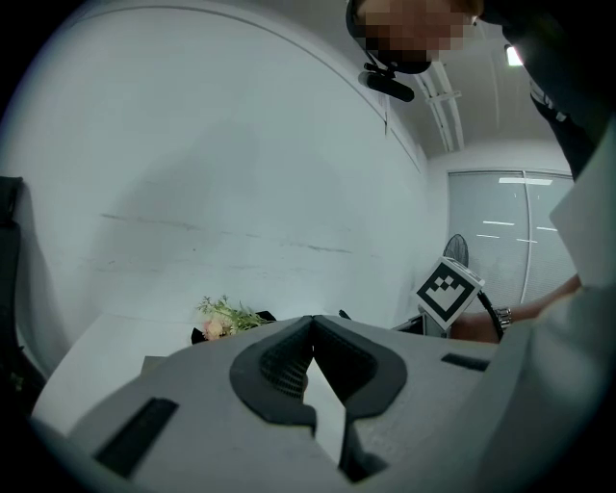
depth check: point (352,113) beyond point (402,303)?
Nope
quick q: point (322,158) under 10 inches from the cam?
Nope
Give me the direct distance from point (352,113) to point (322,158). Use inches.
19.1
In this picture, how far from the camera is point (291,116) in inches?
19.6
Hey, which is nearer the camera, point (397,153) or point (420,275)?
point (397,153)
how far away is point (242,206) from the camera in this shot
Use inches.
17.6
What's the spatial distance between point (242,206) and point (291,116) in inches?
17.5
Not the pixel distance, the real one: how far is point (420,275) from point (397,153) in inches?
66.1
